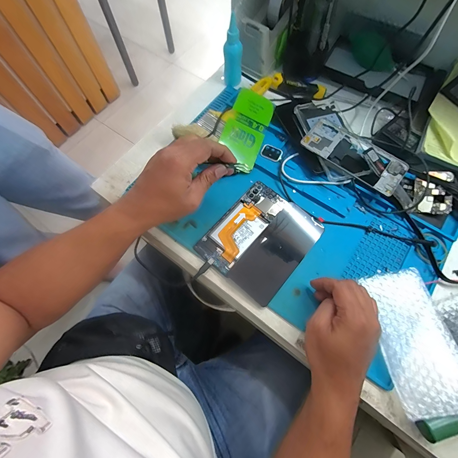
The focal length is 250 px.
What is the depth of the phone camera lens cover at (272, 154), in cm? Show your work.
Edge pixels: (261, 149), (281, 158)
Actual size: about 3.9 cm
Apparent size = sqrt((281 - 261)^2 + (158 - 149)^2) = 22 px
Depth = focal length * actual size / apparent size = 250 * 3.9 / 22 = 44.3 cm
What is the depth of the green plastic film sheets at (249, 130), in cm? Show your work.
Edge pixels: (264, 96), (235, 169)
Actual size: about 13.9 cm
Apparent size = sqrt((264 - 235)^2 + (169 - 96)^2) = 79 px
Depth = focal length * actual size / apparent size = 250 * 13.9 / 79 = 44.0 cm
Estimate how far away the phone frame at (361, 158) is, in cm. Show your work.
Edge pixels: (310, 128), (400, 182)
Actual size: about 17.1 cm
Apparent size = sqrt((400 - 310)^2 + (182 - 128)^2) = 105 px
Depth = focal length * actual size / apparent size = 250 * 17.1 / 105 = 40.7 cm
